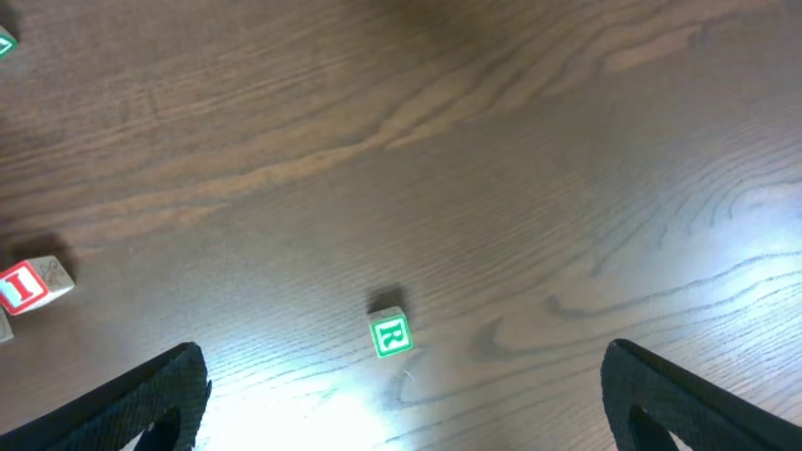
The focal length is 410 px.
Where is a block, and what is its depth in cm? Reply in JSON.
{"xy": [34, 281], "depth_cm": 29.0}
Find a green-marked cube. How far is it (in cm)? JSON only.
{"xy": [391, 332], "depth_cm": 33.3}
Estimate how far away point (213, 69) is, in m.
0.334
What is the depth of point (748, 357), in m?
0.424
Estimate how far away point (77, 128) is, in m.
0.319
